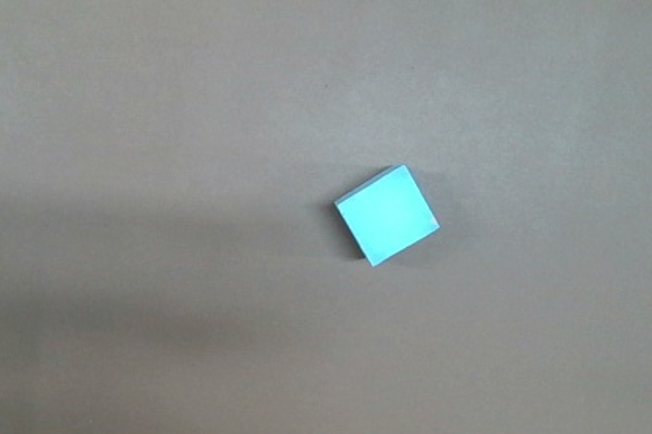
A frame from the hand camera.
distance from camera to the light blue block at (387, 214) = 47.8 centimetres
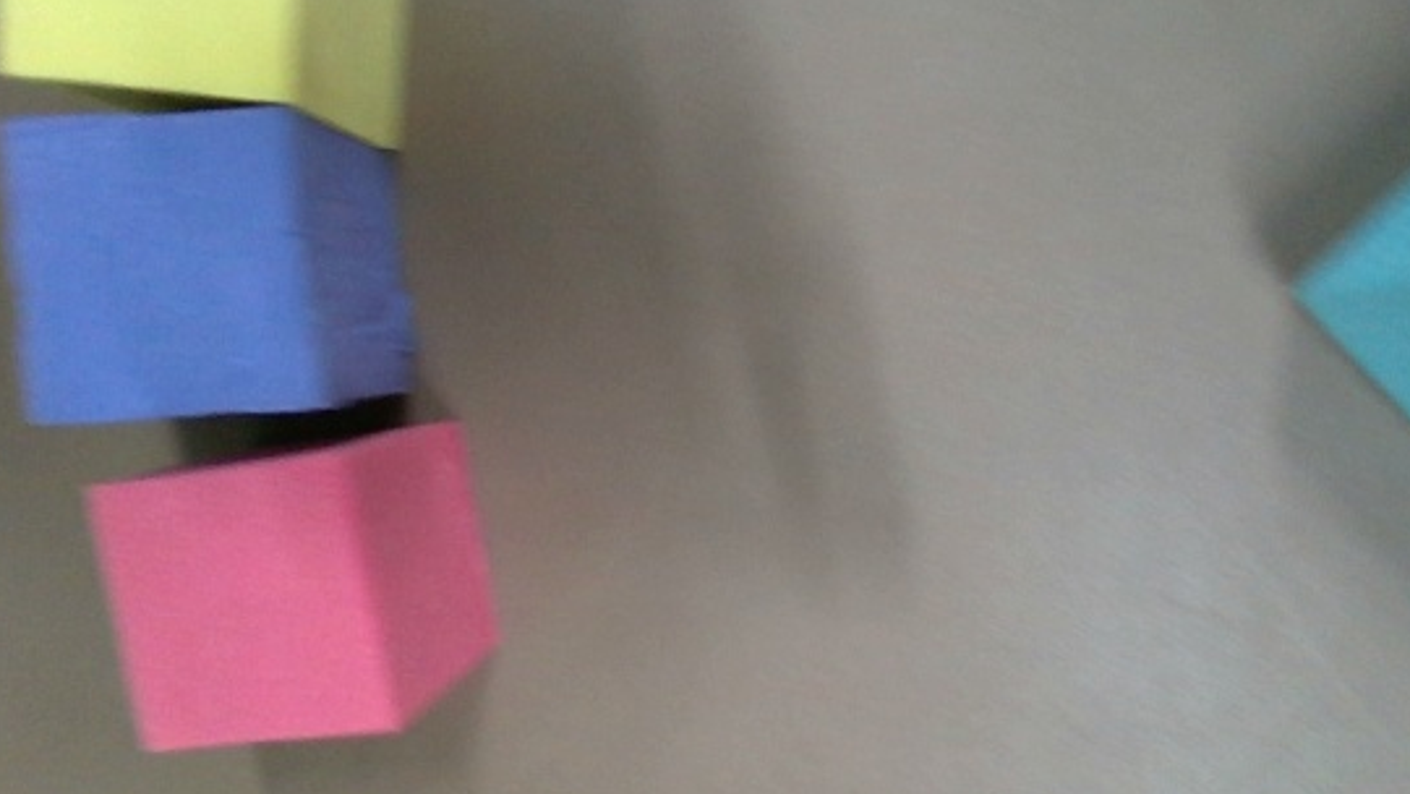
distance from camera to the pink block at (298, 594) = 20.1 centimetres
